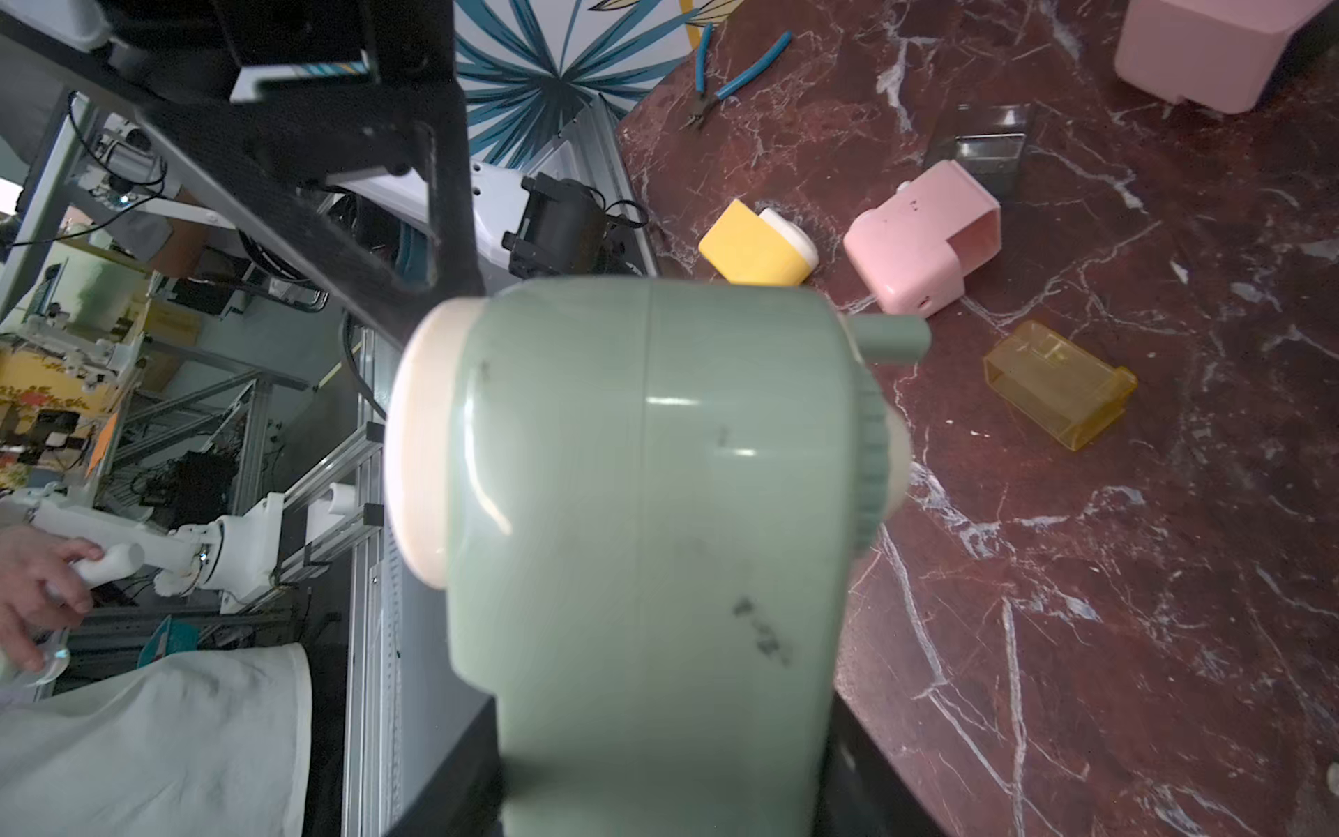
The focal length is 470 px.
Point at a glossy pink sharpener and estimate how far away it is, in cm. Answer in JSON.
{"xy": [923, 239], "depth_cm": 29.5}
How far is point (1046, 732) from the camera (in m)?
0.252
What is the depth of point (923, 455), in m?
0.317
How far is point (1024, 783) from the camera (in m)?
0.252
